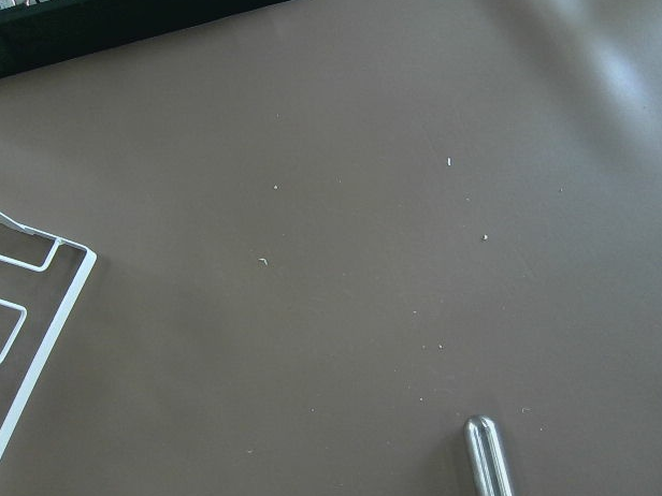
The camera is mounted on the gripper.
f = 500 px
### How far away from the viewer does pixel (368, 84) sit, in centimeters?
Pixel (368, 84) sits about 44.3 centimeters away.

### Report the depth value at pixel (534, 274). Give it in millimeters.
That's 395 millimeters.

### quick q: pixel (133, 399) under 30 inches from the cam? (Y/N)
Y.

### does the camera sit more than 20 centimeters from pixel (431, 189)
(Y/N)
Y.

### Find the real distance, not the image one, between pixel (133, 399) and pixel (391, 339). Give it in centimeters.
Somewhere around 19.0 centimeters.

